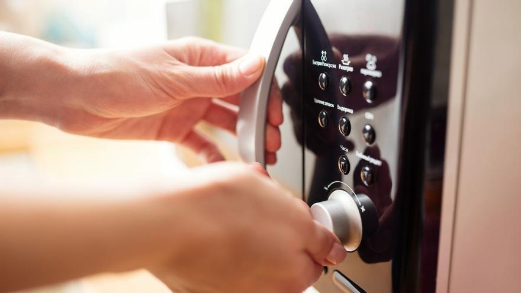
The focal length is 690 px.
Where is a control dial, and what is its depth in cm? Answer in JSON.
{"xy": [347, 217], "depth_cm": 46.4}
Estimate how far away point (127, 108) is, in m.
0.61
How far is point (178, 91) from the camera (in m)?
0.59
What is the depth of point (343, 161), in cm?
46.5
